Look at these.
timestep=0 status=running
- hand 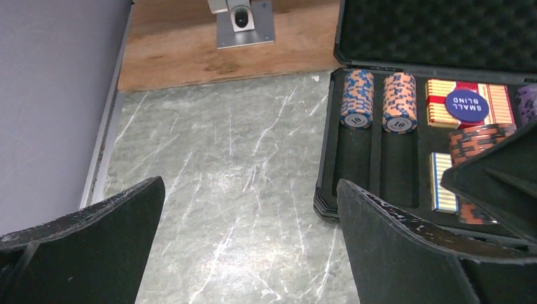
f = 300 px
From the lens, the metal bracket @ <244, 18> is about 48.1 cm away.
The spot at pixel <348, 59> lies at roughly 42.2 cm from the camera.
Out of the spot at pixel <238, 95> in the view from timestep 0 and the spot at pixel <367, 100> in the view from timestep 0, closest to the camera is the spot at pixel <367, 100> in the view from timestep 0.
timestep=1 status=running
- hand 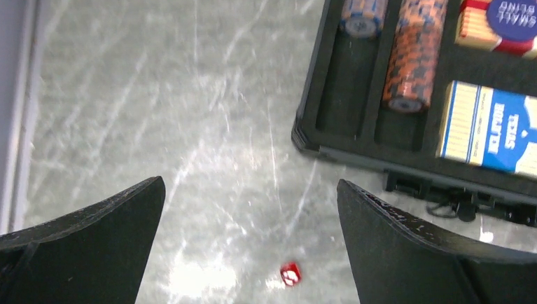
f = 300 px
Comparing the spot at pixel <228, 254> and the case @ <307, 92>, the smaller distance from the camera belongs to the case @ <307, 92>.
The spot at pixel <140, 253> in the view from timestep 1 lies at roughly 12.0 cm from the camera.
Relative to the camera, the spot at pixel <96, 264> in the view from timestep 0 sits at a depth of 8.8 cm.
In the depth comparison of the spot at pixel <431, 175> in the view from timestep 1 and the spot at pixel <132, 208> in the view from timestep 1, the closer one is the spot at pixel <132, 208> in the view from timestep 1.
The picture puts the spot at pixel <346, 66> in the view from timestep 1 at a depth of 29.4 cm.
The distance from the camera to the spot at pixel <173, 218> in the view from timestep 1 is 33.1 cm.
